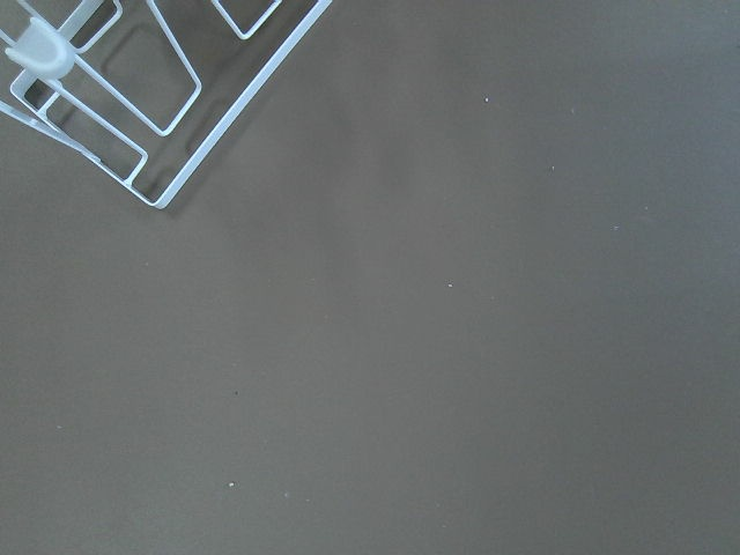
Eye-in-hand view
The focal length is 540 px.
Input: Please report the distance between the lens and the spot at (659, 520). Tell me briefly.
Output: 0.366 metres or so.
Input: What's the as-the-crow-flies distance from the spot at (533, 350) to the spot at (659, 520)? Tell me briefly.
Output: I get 0.144 metres.
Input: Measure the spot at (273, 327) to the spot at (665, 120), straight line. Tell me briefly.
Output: Around 0.309 metres.
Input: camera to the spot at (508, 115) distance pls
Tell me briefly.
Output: Roughly 0.375 metres from the viewpoint.
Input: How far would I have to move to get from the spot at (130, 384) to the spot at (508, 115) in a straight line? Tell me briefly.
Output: I'd say 0.322 metres.
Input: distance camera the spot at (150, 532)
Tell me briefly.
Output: I'd estimate 0.367 metres.
